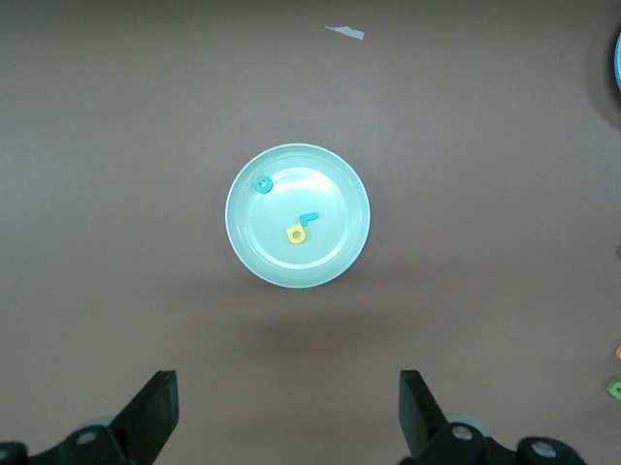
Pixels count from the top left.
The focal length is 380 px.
[request] What displacement of the plate near (x=294, y=183), in camera-frame left/right, up/down and forward/back, would make it coincide with the paper scrap near (x=347, y=31)? Roughly is fine.
[reply] 74 mm right, 208 mm up, 15 mm back.
[request] Check this for me: is the plate near (x=294, y=183) narrower than 500 mm? Yes or no?
[reply] Yes.
